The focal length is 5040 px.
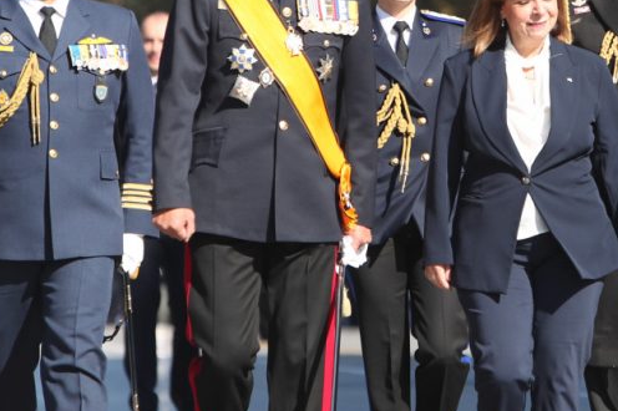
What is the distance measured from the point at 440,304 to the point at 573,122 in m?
1.90

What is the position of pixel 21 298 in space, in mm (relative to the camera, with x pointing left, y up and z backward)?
(948, -306, -16665)

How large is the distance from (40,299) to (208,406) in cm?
123

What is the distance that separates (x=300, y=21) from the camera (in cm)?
1577

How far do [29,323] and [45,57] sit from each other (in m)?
0.88

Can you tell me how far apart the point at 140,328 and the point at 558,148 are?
916 centimetres

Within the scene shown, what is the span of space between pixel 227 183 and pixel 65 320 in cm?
106

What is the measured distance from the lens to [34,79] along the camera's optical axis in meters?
16.6

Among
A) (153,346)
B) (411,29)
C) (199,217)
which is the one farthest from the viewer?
(153,346)

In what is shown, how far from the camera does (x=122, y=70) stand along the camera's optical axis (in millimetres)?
16822

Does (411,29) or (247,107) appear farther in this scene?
(411,29)

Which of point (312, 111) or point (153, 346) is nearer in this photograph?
point (312, 111)

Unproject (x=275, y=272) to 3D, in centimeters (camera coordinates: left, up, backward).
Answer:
(10, -21, -1582)

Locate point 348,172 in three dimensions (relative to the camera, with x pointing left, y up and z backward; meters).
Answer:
(-0.12, 0.10, -15.87)

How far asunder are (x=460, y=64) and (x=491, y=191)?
1.69 ft

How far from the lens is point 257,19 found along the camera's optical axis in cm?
1568

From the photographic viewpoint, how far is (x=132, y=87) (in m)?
16.9

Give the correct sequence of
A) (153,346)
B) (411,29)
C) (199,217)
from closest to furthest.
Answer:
(199,217) < (411,29) < (153,346)

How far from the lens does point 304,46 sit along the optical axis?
15797 mm

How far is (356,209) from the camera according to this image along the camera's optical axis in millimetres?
15904

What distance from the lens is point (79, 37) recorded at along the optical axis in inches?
662

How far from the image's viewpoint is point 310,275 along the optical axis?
623 inches

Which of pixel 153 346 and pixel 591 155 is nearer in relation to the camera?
pixel 591 155
